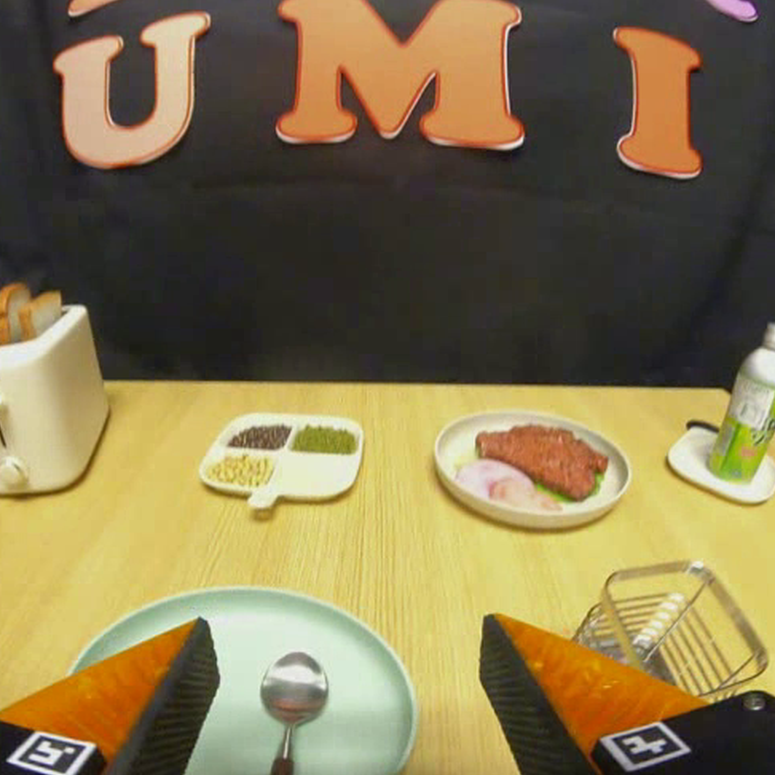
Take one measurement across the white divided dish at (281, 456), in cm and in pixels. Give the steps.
Physical size: about 16.3 cm
Edges: (203, 458), (361, 466)
Size in the image = sqrt((361 - 203)^2 + (466 - 458)^2) = 158 px
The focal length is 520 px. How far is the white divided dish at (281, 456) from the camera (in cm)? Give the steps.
Depth = focal length * physical size / size in the image = 520 * 16.3 / 158 = 53.6 cm
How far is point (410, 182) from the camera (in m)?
0.687
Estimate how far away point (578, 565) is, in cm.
37.5
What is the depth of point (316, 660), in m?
0.294
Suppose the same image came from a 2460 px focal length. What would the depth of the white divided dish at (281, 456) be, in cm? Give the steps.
Depth = focal length * physical size / size in the image = 2460 * 16.3 / 158 = 253.8 cm
